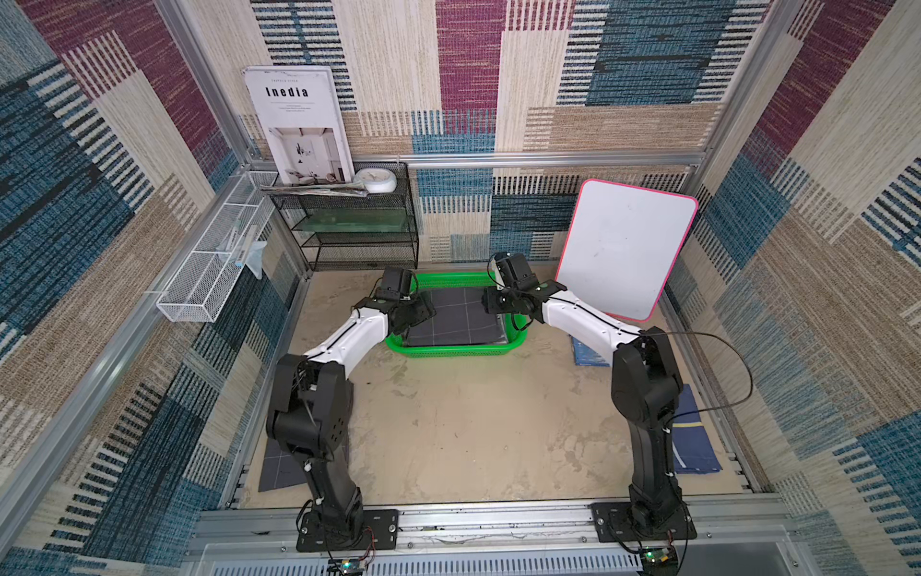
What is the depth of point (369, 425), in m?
0.897
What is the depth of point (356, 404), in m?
0.917
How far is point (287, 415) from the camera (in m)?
0.500
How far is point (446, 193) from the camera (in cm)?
106.1
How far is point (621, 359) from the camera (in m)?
0.528
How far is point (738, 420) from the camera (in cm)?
90.0
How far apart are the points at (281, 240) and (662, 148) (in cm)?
112.0
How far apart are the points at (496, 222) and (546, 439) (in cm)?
64.6
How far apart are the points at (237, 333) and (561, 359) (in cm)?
83.9
